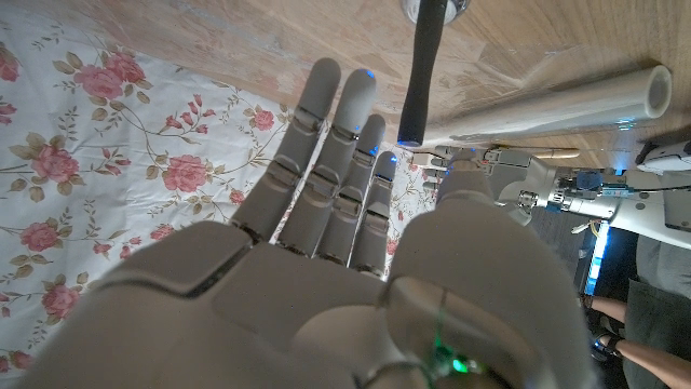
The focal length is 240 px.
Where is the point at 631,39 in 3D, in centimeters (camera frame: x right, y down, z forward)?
(24.2, -13.0, 20.7)

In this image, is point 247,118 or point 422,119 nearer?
point 422,119

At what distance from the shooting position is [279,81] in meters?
0.469

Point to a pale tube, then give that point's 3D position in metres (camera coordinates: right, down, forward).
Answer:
(561, 103), at (0.259, -0.113, 0.293)

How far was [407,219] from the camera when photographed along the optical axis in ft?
3.248

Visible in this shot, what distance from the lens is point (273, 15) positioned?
266 mm

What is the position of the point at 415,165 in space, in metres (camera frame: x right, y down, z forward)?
(0.269, -0.142, 0.987)

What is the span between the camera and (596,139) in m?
0.453

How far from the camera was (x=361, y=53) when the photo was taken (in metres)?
0.310

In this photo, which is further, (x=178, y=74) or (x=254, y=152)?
(x=254, y=152)

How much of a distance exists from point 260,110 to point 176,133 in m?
0.191

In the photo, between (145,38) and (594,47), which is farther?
(145,38)

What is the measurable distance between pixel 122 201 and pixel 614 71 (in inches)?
31.34

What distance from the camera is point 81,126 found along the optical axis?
44.9cm

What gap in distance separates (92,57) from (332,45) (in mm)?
470

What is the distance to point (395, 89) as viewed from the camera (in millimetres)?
396

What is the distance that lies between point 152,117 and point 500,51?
0.621m

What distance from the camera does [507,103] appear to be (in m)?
0.356

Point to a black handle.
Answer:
(420, 75)
